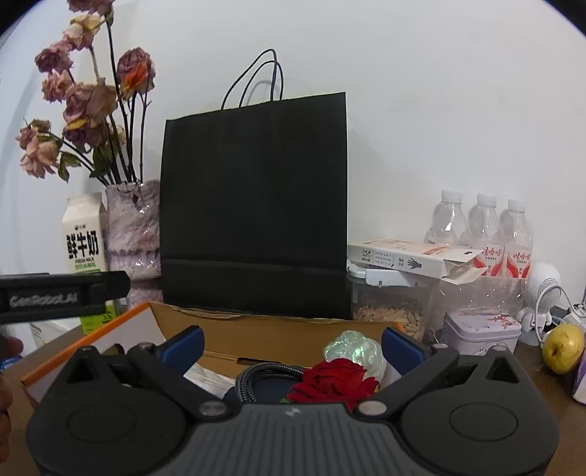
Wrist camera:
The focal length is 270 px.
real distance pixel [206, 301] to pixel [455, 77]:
52.3 cm.
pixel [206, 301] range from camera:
34.8 cm.
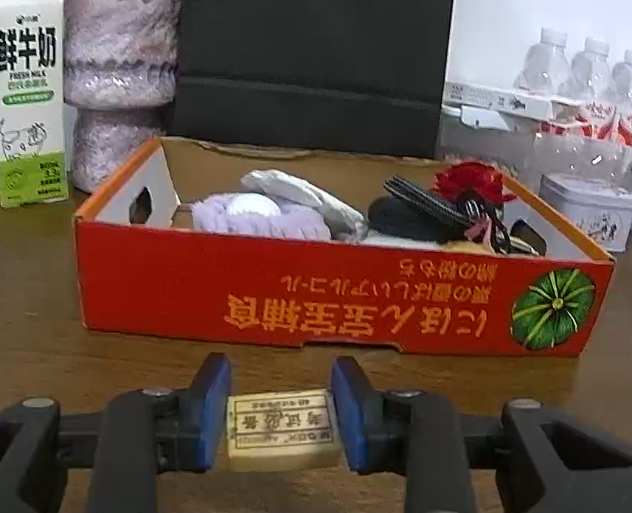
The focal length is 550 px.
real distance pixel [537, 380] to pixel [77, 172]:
47.1 cm.
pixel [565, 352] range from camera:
33.7 cm.
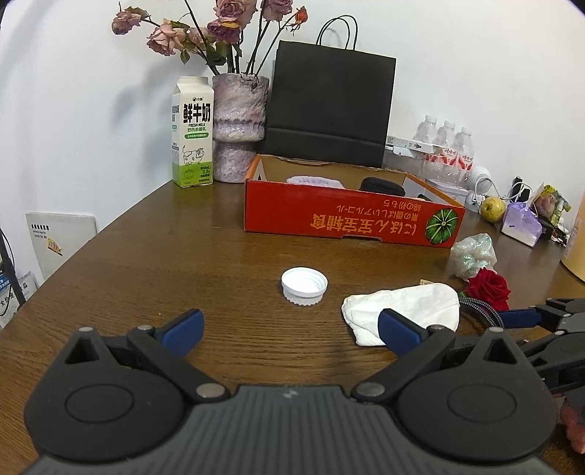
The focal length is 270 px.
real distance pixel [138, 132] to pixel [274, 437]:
78.8 cm.
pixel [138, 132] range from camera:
61.8 cm.
